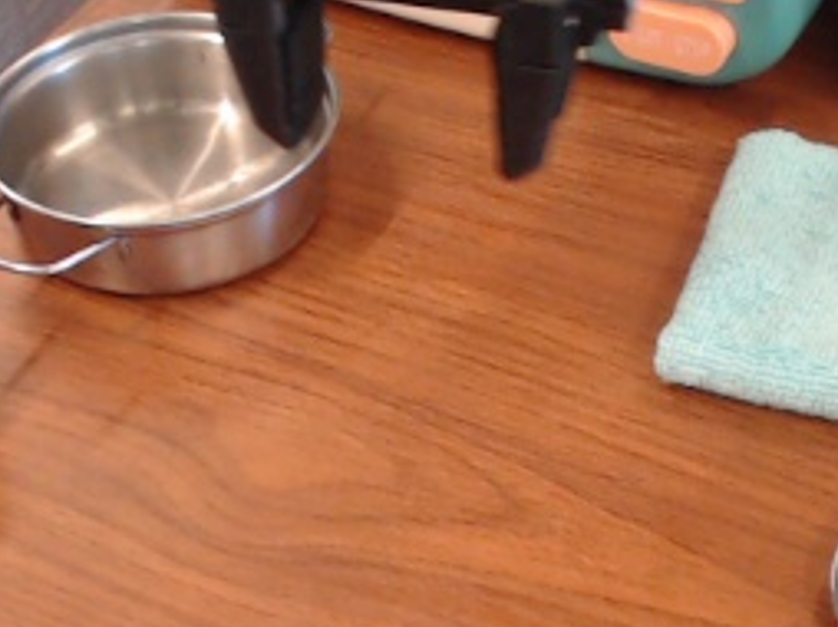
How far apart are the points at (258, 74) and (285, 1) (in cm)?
1.7
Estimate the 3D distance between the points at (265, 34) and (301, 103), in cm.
2.8
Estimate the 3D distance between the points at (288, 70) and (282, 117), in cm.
1.1
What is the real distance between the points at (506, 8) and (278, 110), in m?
0.07
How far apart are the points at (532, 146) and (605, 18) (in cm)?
3.5
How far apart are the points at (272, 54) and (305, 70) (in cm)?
2.1
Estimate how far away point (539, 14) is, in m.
0.42
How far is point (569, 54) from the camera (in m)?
0.42
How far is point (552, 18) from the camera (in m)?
0.42
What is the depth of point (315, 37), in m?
0.47
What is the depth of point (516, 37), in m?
0.42
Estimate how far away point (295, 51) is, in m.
0.45
